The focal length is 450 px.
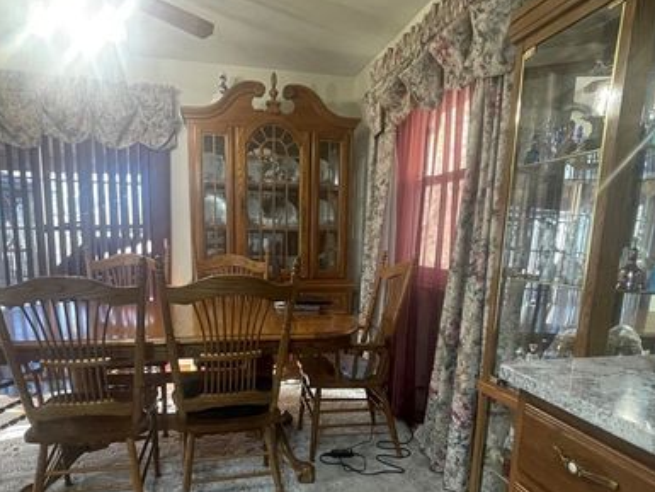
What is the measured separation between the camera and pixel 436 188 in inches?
105

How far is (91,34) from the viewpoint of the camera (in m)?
2.07

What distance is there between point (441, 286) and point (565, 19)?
1.36 metres

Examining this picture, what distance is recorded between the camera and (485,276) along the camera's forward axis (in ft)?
6.28

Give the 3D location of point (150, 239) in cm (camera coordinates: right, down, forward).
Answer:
(-142, -3, 354)

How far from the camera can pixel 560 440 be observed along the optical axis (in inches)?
31.6

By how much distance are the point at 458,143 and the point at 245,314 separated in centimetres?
141

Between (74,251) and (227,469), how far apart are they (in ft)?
7.24

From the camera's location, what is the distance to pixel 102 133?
339 cm

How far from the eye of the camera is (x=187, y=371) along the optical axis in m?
2.01

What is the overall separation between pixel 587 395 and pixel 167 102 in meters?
3.45

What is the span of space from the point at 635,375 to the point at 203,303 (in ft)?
4.24

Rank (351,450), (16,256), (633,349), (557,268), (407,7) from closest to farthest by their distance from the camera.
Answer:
(633,349) < (557,268) < (351,450) < (407,7) < (16,256)

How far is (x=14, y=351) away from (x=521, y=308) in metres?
1.85

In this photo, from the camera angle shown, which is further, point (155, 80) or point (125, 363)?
point (155, 80)

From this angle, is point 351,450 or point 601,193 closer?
point 601,193

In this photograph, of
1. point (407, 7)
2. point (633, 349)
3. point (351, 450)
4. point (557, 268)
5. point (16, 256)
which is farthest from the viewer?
point (16, 256)

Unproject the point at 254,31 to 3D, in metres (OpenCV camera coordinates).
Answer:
(-0.48, -1.31, 3.06)

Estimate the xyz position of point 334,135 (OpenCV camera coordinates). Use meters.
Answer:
(0.03, -0.79, 3.53)

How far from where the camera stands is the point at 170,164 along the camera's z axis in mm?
3590

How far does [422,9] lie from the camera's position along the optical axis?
9.14 ft

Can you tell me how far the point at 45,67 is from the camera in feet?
10.9

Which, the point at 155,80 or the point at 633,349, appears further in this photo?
the point at 155,80
